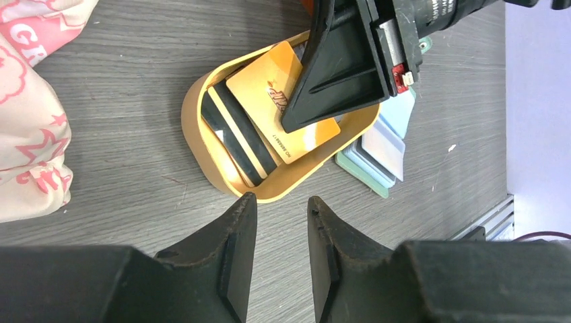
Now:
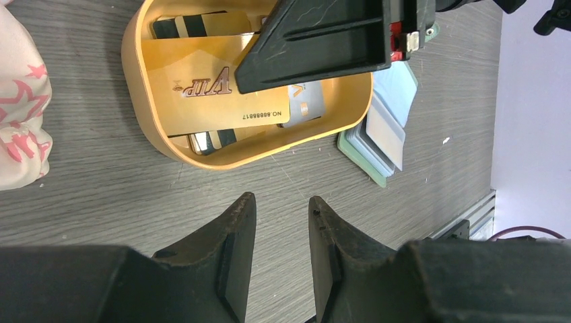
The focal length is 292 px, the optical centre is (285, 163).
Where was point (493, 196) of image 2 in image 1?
[511, 201]
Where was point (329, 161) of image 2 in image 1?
[328, 176]
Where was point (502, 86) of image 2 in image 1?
[511, 89]
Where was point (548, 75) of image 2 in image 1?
[558, 75]
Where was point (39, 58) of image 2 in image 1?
[60, 109]
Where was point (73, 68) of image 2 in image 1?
[89, 110]
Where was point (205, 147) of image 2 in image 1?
moved
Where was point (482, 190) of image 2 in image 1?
[498, 196]
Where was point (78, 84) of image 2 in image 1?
[93, 123]
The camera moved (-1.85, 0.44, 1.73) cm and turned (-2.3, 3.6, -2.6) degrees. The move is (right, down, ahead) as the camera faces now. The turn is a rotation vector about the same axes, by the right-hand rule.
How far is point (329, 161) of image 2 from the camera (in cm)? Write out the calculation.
Same point in image 1: (328, 176)
Lens distortion: small
Corrected for the turn = (328, 176) rotated by (2.3, -3.6, 2.6) degrees = (309, 166)
Disparity in x = 309 - 329 = -20 px
Pixels from centre = 309 - 285 = 24 px
Depth = (focal length * move right - pixels from centre * move ahead) / disparity = (292 * (-1.85) - 24 * 1.73) / (-20) = (-540.2 - 41.52) / (-20) = -581.72 / (-20) = 29.1 cm
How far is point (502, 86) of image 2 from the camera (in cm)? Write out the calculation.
Same point in image 1: (511, 89)
Lens distortion: small
Corrected for the turn = (511, 89) rotated by (2.3, -3.6, 2.6) degrees = (488, 90)
Disparity in x = 488 - 502 = -14 px
Pixels from centre = 488 - 285 = 203 px
Depth = (focal length * move right - pixels from centre * move ahead) / disparity = (292 * (-1.85) - 203 * 1.73) / (-14) = (-540.2 - 351.19) / (-14) = -891.39 / (-14) = 63.7 cm
